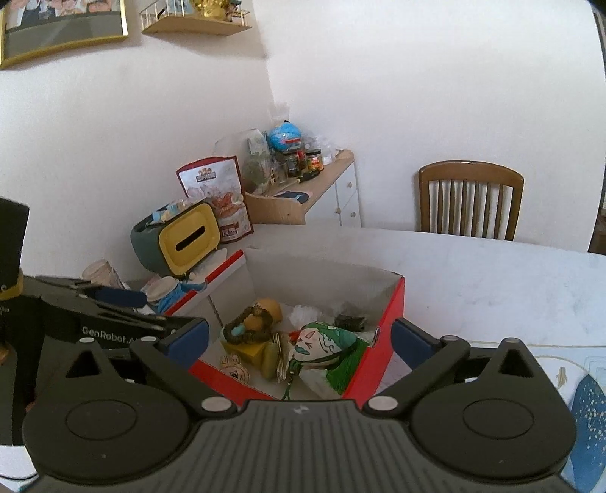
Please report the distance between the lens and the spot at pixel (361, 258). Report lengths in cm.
56.7 cm.
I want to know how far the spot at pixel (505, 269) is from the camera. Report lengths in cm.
43.8 cm.
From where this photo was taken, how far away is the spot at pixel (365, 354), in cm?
24.5 cm.
